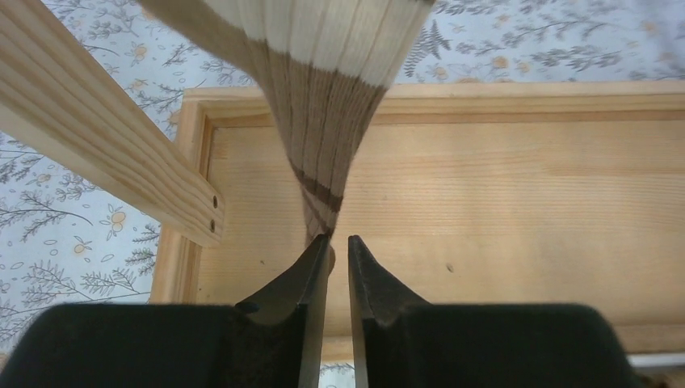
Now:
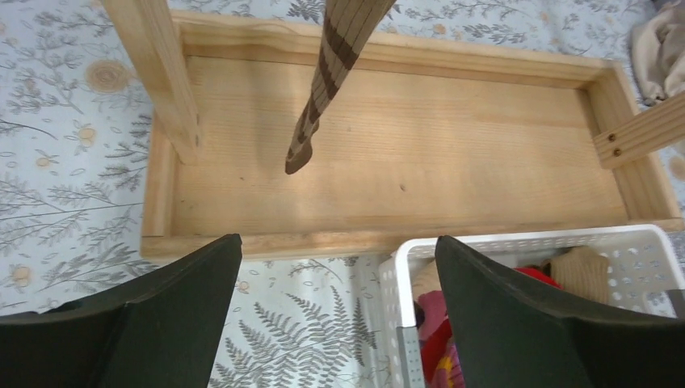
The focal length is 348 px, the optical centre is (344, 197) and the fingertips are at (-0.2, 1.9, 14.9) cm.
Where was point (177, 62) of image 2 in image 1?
[161, 171]
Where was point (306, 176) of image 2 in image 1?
[333, 256]
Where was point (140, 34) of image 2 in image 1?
[92, 168]
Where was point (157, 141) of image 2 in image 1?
[166, 235]
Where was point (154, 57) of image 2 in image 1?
[119, 183]
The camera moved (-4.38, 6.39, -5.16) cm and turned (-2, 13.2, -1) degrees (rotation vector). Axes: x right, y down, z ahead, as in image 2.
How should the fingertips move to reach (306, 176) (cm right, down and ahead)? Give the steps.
Same point in image 1: (333, 256)
Lens distortion: small
With the camera's turn undone = (333, 256) rotated by (2, -13.2, 1) degrees = (250, 244)
Disparity in y = 244 - 176 = 68 px
Pixels from centre = 244 - 197 = 47 px
Depth = (focal length * move down - pixels from centre * move ahead) / disparity = (348 * 6.39 - 47 * (-5.16)) / 68 = (2223.72 - (-242.52)) / 68 = 2466.24 / 68 = 36.3 cm
Right of the camera = (x - centre x) * depth / focal length = (306 - 344) * 36.3 / 348 = -4.0 cm
Down from the camera = (y - centre y) * depth / focal length = (176 - 197) * 36.3 / 348 = -2.2 cm
Offset = (right, down, depth) - fingertips = (-4.0, -2.2, 36.3) - (-0.2, 1.9, 14.9) = (-3.8, -4.1, 21.4) cm
Would the fingertips close on that exact spot? no
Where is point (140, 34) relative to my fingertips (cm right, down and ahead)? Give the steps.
Same point in image 1: (92, 168)
Lens distortion: small
With the camera's turn undone = (92, 168) rotated by (2, -13.2, 1) degrees = (-59, 141)
Disparity in x = -59 - 140 = -199 px
Pixels from centre = -59 - 344 = -403 px
Depth = (focal length * move right - pixels from centre * move ahead) / disparity = (348 * (-4.38) - (-403) * (-5.16)) / (-199) = (-1524.24 - 2079.48) / (-199) = -3603.72 / (-199) = 18.1 cm
Right of the camera ~ -10.8 cm
Down from the camera ~ -8.6 cm
Offset = (right, down, depth) - fingertips = (-10.8, -8.6, 18.1) - (-0.2, 1.9, 14.9) = (-10.6, -10.5, 3.2) cm
Would the fingertips close on that exact spot? no
